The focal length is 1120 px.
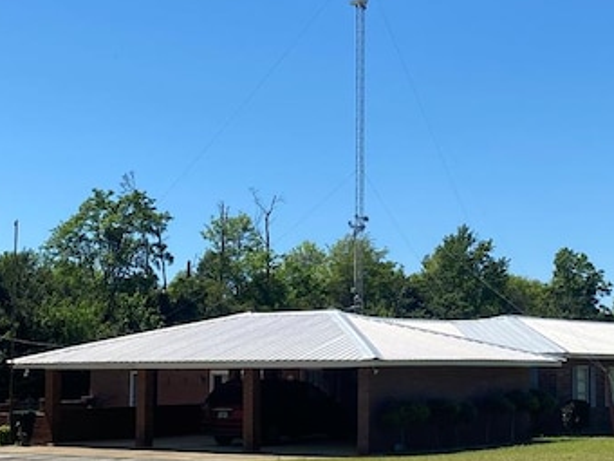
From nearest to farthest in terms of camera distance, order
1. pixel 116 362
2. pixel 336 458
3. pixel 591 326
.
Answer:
pixel 336 458
pixel 116 362
pixel 591 326

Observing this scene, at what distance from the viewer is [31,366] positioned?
2905 cm

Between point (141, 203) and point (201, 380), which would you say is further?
point (141, 203)

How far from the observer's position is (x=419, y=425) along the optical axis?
2494 cm

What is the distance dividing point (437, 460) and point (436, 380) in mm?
4861

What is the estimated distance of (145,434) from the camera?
27.3 meters

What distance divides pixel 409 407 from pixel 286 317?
723cm

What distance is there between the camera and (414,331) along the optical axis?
29584mm

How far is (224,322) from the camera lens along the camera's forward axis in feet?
106

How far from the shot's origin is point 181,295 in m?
71.4

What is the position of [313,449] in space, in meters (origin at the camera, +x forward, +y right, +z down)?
(25.54, 0.15, 4.98)

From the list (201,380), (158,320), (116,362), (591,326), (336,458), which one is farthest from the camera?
(158,320)

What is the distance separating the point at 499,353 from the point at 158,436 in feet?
33.0

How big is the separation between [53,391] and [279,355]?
7642 mm

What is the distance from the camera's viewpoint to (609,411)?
32949mm

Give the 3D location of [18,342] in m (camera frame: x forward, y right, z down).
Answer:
(51.35, -12.83, 5.03)

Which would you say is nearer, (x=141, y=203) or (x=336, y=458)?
(x=336, y=458)

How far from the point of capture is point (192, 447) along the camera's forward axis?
87.9 ft

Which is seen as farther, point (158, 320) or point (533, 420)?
point (158, 320)

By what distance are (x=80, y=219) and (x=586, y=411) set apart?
158ft

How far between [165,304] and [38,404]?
1344 inches

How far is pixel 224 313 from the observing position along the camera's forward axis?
70221 millimetres

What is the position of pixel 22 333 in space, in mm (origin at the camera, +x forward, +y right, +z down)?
(53586, -13215, 4826)
